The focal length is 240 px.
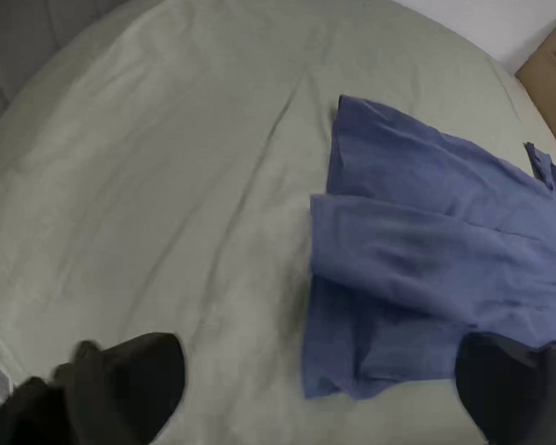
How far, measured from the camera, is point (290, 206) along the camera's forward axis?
0.202 m

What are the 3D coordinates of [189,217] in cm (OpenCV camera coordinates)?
(-7.2, -0.4, 19.1)

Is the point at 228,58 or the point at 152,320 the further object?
the point at 228,58

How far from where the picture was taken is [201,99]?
24.3 centimetres

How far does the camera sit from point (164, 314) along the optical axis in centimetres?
16.0

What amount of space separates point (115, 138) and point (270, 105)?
17.3 cm

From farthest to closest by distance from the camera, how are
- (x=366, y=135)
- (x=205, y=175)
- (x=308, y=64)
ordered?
(x=308, y=64), (x=366, y=135), (x=205, y=175)

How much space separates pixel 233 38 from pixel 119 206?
0.302 meters

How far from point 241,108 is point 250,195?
0.355ft

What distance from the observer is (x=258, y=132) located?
23.0 centimetres

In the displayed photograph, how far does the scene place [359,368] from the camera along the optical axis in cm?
15.2

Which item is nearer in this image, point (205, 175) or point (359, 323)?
point (359, 323)

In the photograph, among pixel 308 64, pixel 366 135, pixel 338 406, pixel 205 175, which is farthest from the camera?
pixel 308 64

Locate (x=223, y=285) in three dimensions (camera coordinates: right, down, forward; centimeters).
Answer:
(-4.1, 4.6, 17.3)

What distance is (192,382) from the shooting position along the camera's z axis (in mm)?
142

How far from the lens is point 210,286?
172 millimetres

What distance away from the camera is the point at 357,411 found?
0.140m

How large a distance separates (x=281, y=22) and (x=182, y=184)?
0.371 meters

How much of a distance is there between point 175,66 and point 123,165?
16.5 centimetres

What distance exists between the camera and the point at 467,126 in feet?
0.945

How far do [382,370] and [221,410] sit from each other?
4.82 inches

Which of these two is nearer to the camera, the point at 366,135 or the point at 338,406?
the point at 338,406

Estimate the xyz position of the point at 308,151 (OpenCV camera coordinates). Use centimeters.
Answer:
(2.8, -6.9, 22.6)
